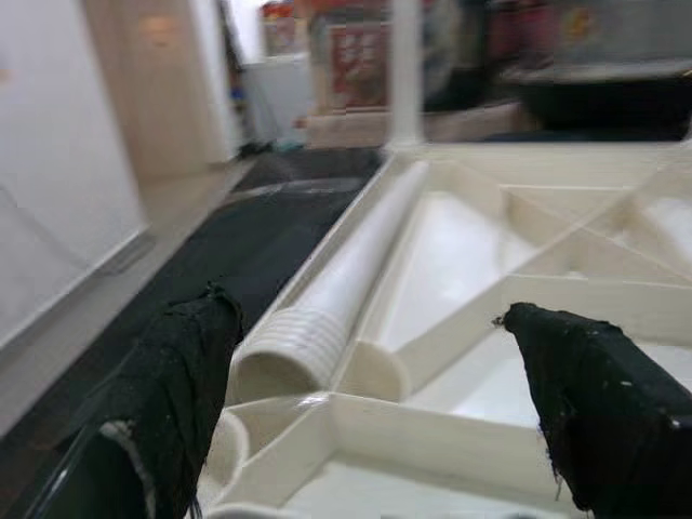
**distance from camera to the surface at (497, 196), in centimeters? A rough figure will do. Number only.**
36

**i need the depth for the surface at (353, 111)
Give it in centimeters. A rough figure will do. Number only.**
98

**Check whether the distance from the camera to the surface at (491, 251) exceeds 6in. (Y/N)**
Y

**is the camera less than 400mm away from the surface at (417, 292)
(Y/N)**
Y

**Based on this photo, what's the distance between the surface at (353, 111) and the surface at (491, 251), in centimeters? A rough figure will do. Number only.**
75

